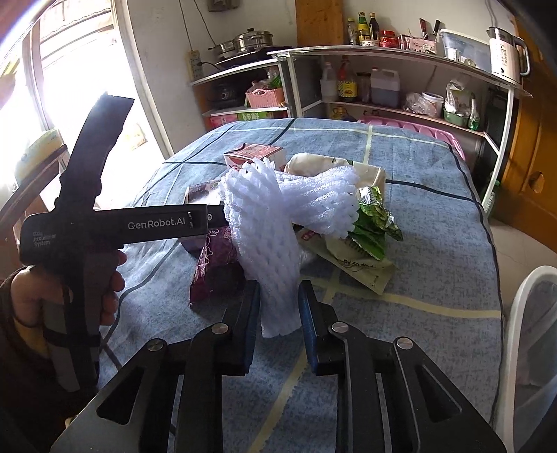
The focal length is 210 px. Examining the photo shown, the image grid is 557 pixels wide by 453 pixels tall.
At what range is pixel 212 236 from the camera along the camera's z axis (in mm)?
149

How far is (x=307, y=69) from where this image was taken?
0.888 metres

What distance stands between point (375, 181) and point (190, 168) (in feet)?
1.036

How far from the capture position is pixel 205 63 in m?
1.035

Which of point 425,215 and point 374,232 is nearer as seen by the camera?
point 374,232

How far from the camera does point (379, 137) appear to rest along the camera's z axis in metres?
0.315

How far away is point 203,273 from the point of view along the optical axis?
5.32 inches

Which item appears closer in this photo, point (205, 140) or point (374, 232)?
point (374, 232)

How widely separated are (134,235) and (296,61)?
111.3cm

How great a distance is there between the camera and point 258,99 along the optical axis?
3.133 ft

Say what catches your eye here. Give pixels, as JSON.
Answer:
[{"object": "white mesh bin", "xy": [533, 331]}, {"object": "white foam fruit net", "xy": [268, 244]}]

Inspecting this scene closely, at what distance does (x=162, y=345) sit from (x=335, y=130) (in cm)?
40.6

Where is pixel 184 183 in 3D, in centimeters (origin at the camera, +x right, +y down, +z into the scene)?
(-14.8, -8.2, 31.4)

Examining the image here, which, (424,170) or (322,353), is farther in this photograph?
(424,170)

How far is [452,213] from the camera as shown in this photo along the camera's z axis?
0.562 ft

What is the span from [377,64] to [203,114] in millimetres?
1152

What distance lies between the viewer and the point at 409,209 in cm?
18.7

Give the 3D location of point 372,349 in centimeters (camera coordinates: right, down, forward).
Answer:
(3.6, 4.3, 6.6)
